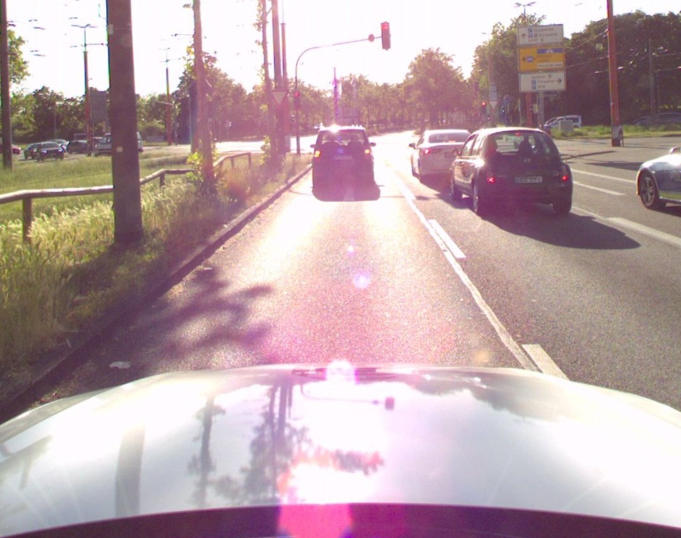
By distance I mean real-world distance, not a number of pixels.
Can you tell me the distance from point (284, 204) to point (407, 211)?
9.23 ft

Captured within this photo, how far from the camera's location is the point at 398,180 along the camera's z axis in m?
18.0

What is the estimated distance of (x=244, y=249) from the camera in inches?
321

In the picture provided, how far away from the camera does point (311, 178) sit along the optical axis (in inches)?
772

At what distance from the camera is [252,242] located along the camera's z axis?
8636mm

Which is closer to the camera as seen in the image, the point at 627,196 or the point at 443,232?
the point at 443,232

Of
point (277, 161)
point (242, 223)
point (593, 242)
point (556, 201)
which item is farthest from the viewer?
point (277, 161)

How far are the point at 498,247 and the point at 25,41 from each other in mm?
38157

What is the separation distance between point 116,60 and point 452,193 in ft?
26.8

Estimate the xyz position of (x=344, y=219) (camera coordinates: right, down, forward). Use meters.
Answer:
(0.08, -0.82, 10.52)

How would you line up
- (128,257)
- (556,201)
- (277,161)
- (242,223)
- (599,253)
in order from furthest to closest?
1. (277,161)
2. (556,201)
3. (242,223)
4. (599,253)
5. (128,257)

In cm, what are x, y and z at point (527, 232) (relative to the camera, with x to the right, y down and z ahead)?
(269, -53, 906)

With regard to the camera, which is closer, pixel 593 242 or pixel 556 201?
pixel 593 242

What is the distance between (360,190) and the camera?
15.6 m

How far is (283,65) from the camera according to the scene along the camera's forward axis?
1831 inches

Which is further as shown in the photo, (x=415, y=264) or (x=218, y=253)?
(x=218, y=253)

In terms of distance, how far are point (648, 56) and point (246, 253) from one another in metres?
72.8

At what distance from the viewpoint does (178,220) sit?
920 centimetres

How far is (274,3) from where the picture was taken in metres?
19.6

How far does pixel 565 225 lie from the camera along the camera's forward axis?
9611 mm

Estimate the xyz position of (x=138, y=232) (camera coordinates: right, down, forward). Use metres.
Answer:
(-2.44, -0.45, 7.64)

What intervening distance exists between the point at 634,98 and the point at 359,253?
75.6m

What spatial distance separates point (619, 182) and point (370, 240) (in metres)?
10.2
